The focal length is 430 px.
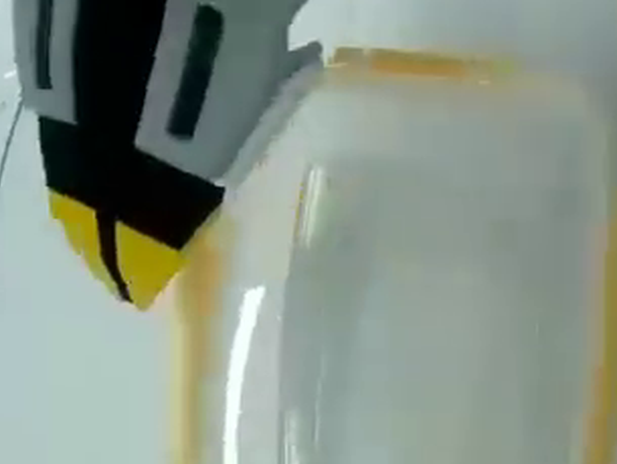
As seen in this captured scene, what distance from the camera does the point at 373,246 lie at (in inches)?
7.96

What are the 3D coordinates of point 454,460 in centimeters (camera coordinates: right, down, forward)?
(6.5, 10.7, 17.2)

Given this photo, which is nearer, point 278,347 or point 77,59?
point 77,59

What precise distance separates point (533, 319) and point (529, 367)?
2.3 centimetres

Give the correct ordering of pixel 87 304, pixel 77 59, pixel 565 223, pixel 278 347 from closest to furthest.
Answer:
pixel 77 59, pixel 565 223, pixel 278 347, pixel 87 304

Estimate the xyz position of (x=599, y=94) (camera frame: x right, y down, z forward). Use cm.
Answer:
(15.0, -8.0, 18.3)

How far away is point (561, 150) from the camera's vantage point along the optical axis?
184 millimetres

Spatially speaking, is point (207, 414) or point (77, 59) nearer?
point (77, 59)

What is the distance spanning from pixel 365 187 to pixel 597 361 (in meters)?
0.143

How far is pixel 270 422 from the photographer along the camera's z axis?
0.201 metres

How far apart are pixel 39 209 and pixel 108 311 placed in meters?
0.114

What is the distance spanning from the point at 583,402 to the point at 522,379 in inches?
1.34

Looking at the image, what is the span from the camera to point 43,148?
0.315 feet

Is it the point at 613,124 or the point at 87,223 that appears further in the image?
the point at 613,124

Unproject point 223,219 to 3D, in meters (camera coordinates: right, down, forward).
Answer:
(-0.046, -0.007, 0.229)

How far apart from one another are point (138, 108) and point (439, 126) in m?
0.158

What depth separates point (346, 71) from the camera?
225mm

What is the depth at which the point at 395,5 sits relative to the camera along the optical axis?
0.227m

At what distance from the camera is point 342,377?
0.195m

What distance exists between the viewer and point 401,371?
7.37 inches

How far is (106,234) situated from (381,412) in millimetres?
145

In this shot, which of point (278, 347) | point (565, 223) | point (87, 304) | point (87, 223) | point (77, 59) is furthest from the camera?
point (87, 304)

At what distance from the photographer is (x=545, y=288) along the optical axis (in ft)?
0.573
